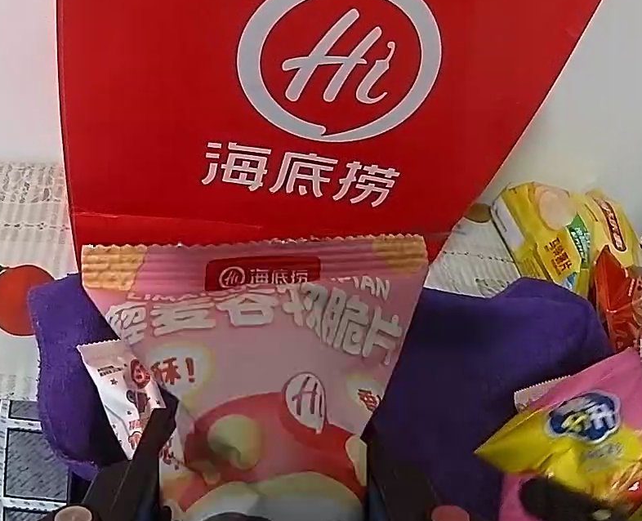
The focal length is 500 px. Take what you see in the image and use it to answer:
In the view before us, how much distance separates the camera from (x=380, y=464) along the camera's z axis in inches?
3.62

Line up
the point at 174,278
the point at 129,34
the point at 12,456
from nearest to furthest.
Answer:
the point at 174,278 → the point at 129,34 → the point at 12,456

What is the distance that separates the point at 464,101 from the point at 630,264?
296 mm

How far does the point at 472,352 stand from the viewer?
306mm

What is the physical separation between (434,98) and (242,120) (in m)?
0.085

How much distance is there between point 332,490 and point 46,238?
0.262 metres

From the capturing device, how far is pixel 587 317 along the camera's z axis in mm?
323

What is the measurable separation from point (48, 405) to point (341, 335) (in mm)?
144

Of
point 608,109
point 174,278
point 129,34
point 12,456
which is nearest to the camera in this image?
point 174,278

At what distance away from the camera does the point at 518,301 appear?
12.56 inches

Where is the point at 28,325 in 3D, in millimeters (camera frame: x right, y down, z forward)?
(-155, 33, 234)

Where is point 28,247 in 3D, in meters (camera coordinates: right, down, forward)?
(-0.175, -0.011, 0.268)

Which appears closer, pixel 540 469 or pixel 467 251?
pixel 540 469

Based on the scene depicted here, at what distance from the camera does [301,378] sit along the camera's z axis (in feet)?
0.304

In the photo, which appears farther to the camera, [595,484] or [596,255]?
[596,255]

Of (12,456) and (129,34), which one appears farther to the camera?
(12,456)

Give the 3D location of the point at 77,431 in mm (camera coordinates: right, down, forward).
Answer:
(-96, 68, 175)

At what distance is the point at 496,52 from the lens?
198 millimetres

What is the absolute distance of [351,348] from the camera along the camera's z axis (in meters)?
0.102

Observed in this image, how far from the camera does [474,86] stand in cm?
21.2

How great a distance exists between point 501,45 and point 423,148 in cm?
6.4

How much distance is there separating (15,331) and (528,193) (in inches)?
14.99

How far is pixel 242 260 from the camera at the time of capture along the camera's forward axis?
0.346ft
